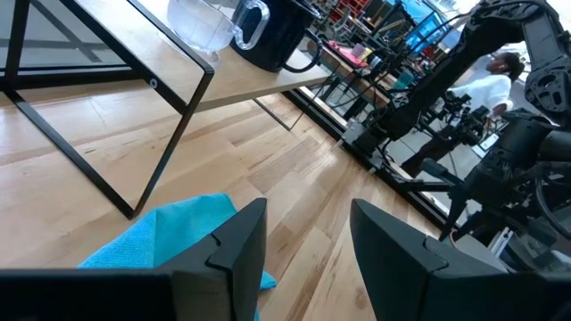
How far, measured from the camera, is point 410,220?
67.4cm

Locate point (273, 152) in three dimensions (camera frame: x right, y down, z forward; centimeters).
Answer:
(-2.6, -1.9, 54.5)

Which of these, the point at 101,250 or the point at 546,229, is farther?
the point at 546,229

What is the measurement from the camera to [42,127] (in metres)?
0.306

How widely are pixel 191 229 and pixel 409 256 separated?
0.929 feet

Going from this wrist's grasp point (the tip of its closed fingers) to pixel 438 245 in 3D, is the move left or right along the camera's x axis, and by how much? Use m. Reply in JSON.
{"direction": "right", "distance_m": 0.026}

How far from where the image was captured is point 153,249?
24.3 cm

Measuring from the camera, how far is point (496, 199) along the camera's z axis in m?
0.403

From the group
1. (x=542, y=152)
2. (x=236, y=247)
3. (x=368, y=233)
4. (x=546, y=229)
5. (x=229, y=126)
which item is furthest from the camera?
(x=229, y=126)

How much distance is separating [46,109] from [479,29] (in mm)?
654

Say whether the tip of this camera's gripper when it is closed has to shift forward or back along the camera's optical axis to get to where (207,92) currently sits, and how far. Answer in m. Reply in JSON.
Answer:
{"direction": "forward", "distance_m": 0.147}

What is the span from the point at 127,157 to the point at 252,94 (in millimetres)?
169

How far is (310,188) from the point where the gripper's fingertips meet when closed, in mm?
421

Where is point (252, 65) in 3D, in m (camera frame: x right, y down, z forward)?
(-0.045, -0.125, 0.369)

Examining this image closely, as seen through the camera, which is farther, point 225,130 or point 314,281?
point 225,130

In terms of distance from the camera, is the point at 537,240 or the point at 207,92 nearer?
the point at 207,92

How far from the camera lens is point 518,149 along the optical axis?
40.6 cm

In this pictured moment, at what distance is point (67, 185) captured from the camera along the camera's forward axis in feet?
0.917

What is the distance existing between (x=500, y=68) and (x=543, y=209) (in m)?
0.358

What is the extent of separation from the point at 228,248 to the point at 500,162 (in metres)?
0.469

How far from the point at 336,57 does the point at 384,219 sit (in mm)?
1925

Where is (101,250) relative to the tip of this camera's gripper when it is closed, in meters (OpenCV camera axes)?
(-0.158, 0.050, 0.117)

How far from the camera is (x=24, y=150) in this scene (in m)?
0.279

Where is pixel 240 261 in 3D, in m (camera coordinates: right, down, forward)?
(-0.011, 0.022, 0.065)

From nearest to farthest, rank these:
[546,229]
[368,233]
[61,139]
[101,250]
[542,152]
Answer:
[368,233], [101,250], [61,139], [546,229], [542,152]

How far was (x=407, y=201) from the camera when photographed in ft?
2.441

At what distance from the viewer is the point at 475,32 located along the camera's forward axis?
0.503m
